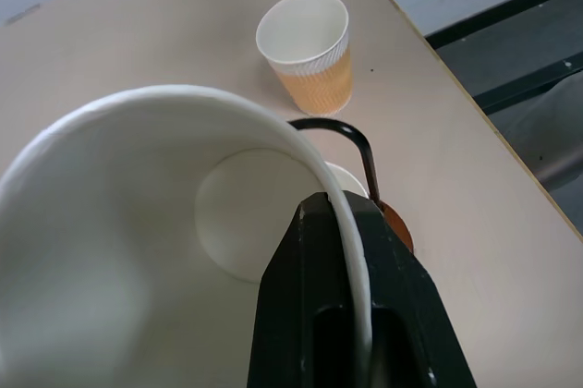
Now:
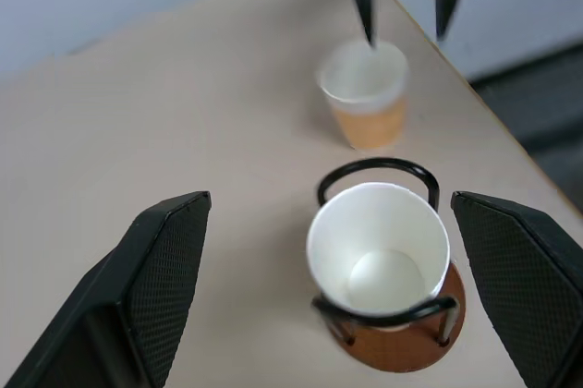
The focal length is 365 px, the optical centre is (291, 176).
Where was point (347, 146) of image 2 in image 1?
[296, 110]
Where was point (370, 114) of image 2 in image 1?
[313, 76]
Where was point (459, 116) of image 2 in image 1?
[412, 73]
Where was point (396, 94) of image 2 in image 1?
[339, 53]
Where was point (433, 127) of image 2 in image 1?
[385, 86]
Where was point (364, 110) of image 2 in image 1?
[305, 72]
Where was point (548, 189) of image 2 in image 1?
[499, 146]
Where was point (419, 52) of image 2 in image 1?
[372, 4]
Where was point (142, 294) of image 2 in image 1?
on the gripper
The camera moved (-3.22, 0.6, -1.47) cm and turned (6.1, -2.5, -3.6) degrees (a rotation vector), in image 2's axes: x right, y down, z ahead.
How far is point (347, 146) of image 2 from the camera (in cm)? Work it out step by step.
In image 1: (296, 110)
Lens distortion: small
Corrected for the turn = (296, 110) rotated by (-6.1, 2.5, 3.6) degrees = (315, 150)
Parallax in x = 315 - 347 = -32 px
Pixels from centre = 315 - 291 = 24 px
Depth = (focal length × move right - pixels from centre × move ahead) / parallax = (365 × (-3.22) - 24 × (-1.47)) / (-32) = (-1175.3 - (-35.28)) / (-32) = -1140.02 / (-32) = 35.6 cm
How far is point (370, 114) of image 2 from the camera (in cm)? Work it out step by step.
In image 1: (313, 76)
Lens distortion: small
Corrected for the turn = (313, 76) rotated by (-6.1, 2.5, 3.6) degrees = (333, 118)
Parallax in x = 333 - 370 = -37 px
Pixels from centre = 333 - 291 = 42 px
Depth = (focal length × move right - pixels from centre × move ahead) / parallax = (365 × (-3.22) - 42 × (-1.47)) / (-37) = (-1175.3 - (-61.74)) / (-37) = -1113.56 / (-37) = 30.1 cm
